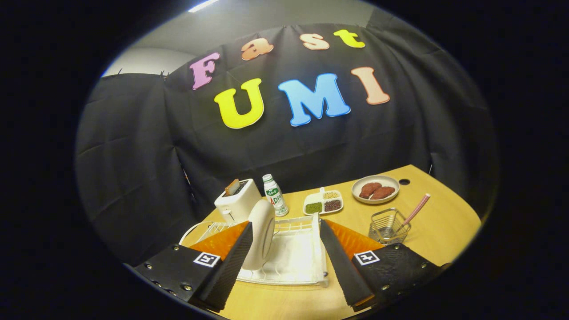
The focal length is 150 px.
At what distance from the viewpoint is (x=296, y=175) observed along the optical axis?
0.840 meters

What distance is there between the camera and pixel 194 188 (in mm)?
967

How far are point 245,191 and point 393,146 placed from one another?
0.857 m

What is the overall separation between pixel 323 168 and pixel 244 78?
0.822 m

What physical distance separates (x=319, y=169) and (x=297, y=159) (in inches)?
5.58

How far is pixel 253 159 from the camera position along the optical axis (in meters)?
0.853

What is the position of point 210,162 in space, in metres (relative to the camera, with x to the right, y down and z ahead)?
(-0.524, -0.022, 0.896)

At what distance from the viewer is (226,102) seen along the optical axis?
0.800m

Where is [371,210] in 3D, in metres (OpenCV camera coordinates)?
(0.288, 0.176, 0.420)

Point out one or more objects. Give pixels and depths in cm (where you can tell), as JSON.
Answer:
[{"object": "white dish rack", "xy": [298, 256], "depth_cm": 32.1}, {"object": "white toaster", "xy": [236, 200], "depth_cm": 46.0}, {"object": "pink handle", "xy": [416, 209]}, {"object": "small white bottle", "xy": [275, 196], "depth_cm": 52.1}, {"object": "small wire basket", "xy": [389, 227]}, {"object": "wooden table", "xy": [439, 231]}]

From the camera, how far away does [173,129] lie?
2.914 feet

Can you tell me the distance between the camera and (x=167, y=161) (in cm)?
82.1

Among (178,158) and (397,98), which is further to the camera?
(178,158)

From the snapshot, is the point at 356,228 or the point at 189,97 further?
the point at 189,97

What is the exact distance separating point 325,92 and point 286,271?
92.3 centimetres

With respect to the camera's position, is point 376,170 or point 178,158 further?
point 178,158

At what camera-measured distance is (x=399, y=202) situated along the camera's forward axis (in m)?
0.396

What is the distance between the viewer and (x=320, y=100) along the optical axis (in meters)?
0.728
